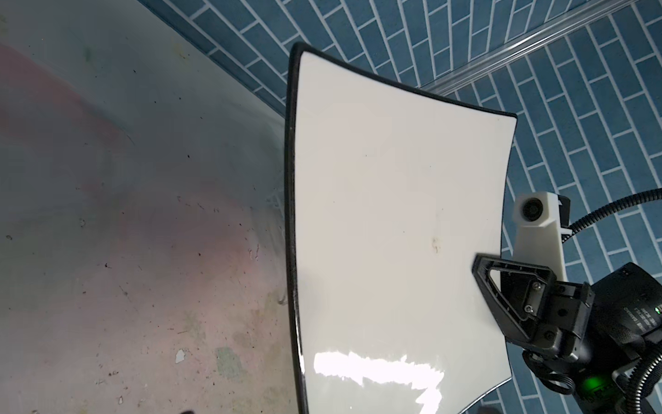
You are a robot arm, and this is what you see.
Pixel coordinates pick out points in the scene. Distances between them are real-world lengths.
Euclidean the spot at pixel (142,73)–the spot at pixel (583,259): 846 millimeters
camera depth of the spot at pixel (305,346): 127 millimeters
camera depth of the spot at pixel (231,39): 536 millimeters
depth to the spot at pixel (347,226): 143 millimeters
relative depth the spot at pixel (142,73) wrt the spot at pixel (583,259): -275 millimeters
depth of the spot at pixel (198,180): 395 millimeters
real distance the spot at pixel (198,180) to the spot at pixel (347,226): 309 millimeters
